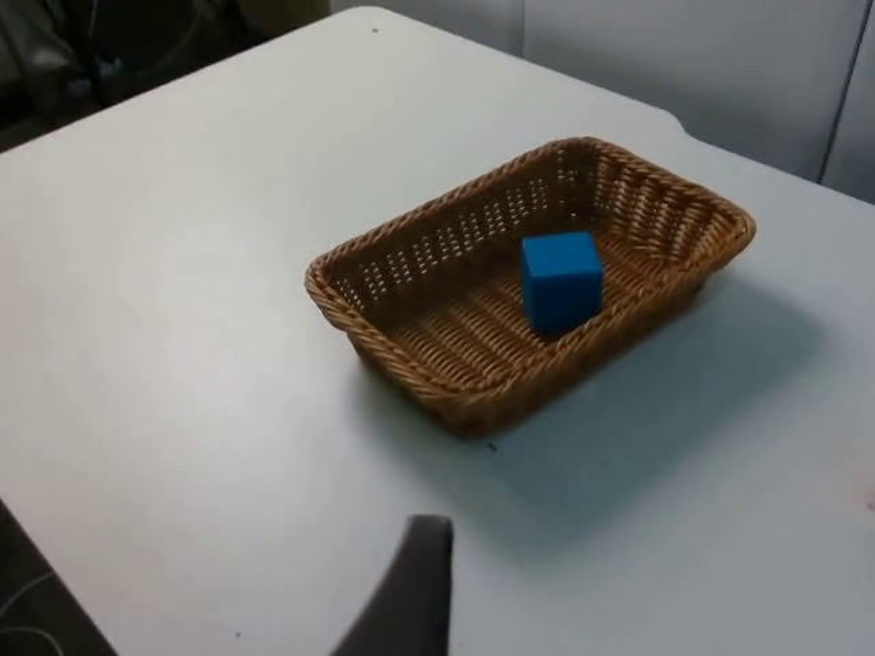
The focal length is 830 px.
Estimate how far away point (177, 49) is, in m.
2.272
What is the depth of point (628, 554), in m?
0.478
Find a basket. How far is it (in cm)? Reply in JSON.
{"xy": [412, 293], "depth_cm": 64.0}
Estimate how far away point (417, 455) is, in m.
0.540
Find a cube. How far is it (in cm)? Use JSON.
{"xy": [561, 280], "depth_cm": 57.6}
